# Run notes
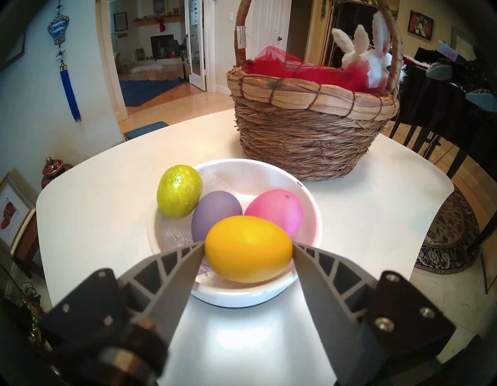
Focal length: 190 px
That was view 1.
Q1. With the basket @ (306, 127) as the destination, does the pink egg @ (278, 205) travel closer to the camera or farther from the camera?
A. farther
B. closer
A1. A.

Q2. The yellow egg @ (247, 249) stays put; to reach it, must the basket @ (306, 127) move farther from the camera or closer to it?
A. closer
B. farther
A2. A.

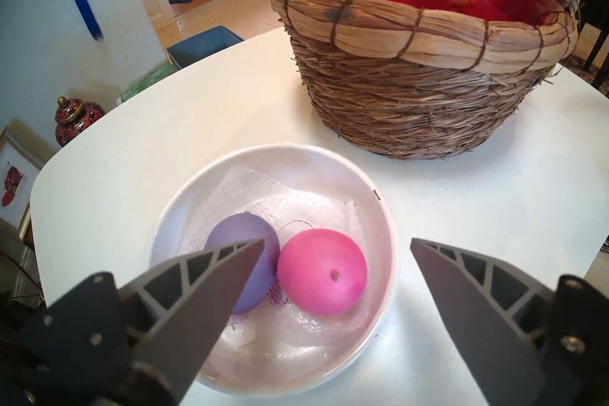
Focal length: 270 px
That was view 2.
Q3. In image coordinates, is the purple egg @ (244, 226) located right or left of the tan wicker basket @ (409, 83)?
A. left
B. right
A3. A.

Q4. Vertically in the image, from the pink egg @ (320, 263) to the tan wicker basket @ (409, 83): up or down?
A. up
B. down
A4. A.

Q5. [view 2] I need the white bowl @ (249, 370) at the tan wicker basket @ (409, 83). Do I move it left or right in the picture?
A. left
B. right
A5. B.

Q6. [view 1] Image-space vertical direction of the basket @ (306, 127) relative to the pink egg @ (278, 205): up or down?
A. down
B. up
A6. B.

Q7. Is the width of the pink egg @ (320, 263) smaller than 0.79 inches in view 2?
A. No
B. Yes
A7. A.

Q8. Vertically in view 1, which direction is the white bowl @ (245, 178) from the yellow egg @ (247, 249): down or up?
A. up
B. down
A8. A.

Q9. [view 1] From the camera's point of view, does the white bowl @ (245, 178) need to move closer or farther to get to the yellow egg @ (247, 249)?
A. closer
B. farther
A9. A.

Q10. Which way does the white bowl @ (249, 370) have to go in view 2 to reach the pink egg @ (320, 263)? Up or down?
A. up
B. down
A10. A.

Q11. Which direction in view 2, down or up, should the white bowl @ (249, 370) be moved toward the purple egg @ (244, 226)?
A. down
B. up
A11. B.

